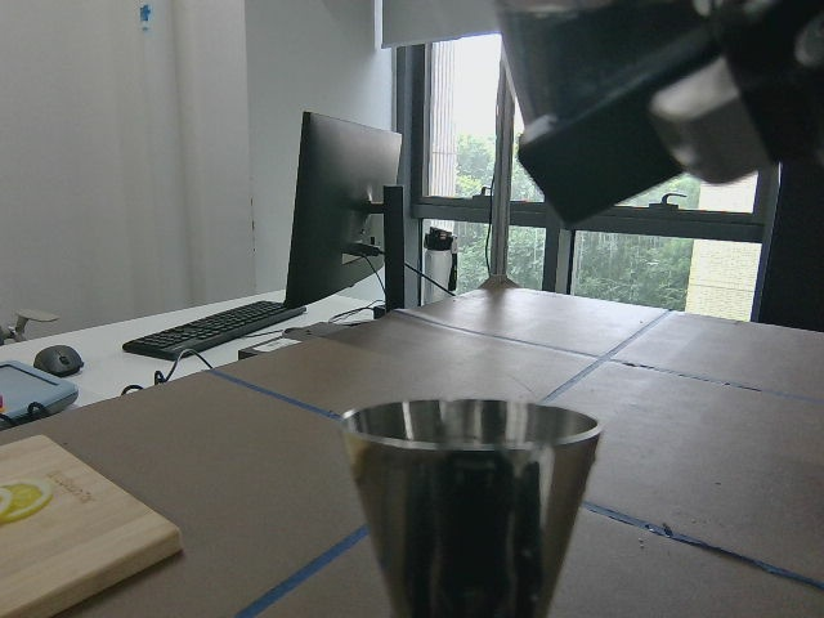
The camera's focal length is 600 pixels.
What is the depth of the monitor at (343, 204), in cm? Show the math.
True size ≈ 31.4 cm
Opposite edges: (335, 293), (352, 122)
Apparent size = sqrt((352 - 335)^2 + (293 - 122)^2) = 172 px
Depth = focal length * true size / apparent size = 600 * 31.4 / 172 = 109.5 cm
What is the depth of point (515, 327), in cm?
105.0
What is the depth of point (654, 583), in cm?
40.7
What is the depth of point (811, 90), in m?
0.087
